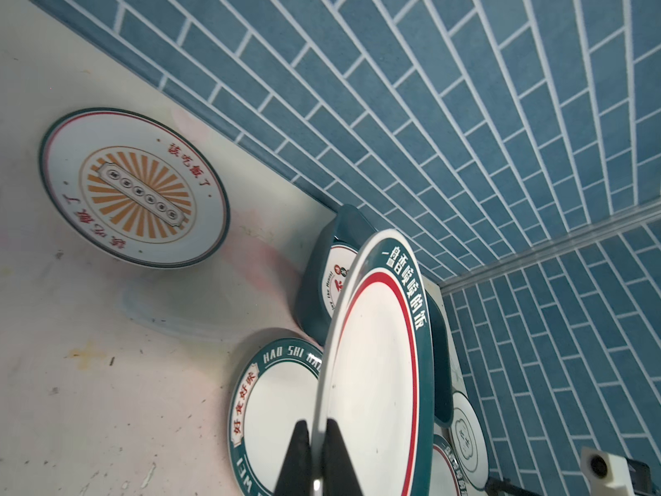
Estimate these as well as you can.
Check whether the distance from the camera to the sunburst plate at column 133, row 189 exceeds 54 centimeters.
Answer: nope
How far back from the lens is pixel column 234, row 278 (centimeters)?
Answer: about 34.8 centimeters
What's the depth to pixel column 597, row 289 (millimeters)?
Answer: about 705 millimeters
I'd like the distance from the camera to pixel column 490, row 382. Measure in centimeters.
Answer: about 77.8 centimeters
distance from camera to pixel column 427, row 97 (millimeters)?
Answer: about 451 millimeters
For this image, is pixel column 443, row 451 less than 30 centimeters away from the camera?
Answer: nope
